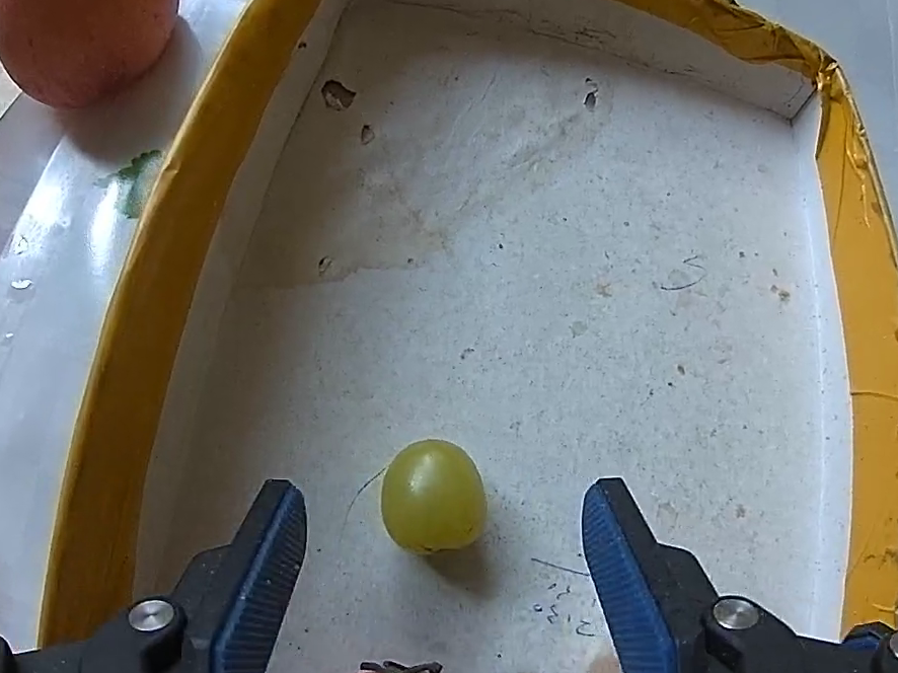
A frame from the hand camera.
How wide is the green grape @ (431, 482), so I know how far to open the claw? 0.9 inches
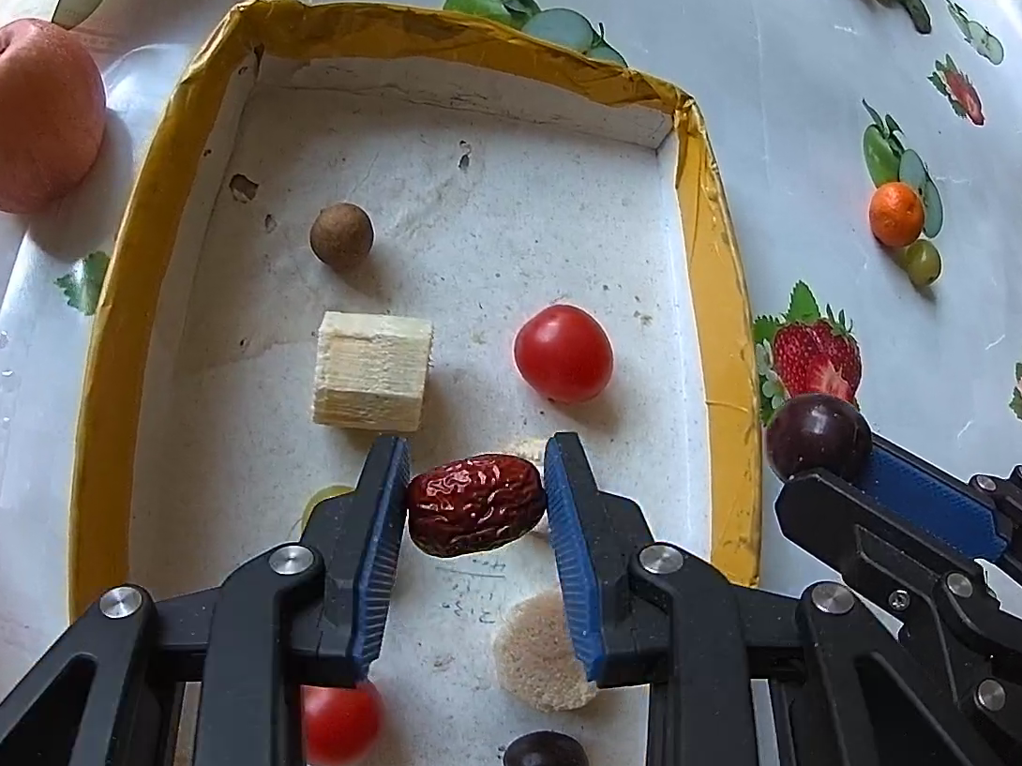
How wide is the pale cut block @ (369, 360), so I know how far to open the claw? 1.2 inches
